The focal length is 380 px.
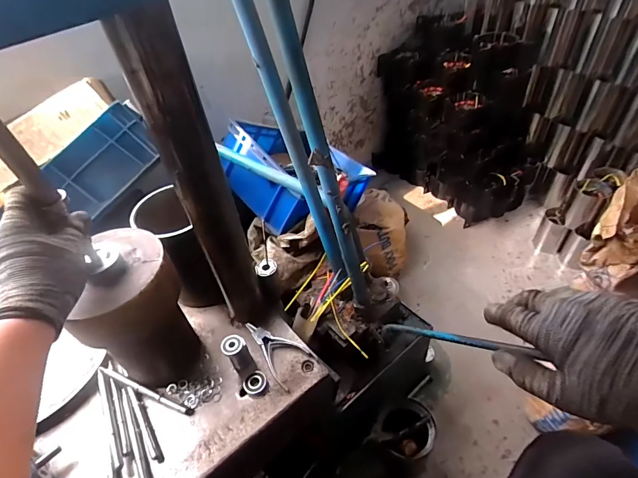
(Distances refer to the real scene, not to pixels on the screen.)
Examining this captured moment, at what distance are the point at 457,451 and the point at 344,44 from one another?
4.031 ft

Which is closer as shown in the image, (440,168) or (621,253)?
(621,253)

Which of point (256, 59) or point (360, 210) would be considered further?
point (360, 210)

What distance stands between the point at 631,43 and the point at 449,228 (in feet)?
2.44

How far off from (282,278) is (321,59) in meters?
0.77

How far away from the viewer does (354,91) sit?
4.614 ft

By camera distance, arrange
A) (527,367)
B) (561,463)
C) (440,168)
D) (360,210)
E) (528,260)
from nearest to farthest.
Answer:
(527,367), (561,463), (360,210), (528,260), (440,168)

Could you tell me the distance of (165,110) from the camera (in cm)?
38.7

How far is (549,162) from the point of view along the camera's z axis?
136.8 centimetres

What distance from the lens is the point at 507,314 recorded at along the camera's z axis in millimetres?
340

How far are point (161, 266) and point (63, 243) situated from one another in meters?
0.12

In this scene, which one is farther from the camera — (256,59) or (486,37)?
(486,37)

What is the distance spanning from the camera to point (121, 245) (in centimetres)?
49.4

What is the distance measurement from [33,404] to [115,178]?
478mm

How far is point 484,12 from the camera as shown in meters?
1.32

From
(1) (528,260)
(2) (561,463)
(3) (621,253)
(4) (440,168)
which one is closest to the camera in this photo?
(2) (561,463)

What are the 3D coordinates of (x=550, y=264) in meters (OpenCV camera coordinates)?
(0.748, 0.081, 1.216)

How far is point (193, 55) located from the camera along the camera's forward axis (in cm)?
94.8

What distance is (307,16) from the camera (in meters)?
1.12

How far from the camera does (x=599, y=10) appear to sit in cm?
107.9

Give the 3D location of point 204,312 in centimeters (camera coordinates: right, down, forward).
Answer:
(-20.6, 13.2, 68.0)

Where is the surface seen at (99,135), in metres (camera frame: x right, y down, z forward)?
(-0.385, -0.181, 0.659)
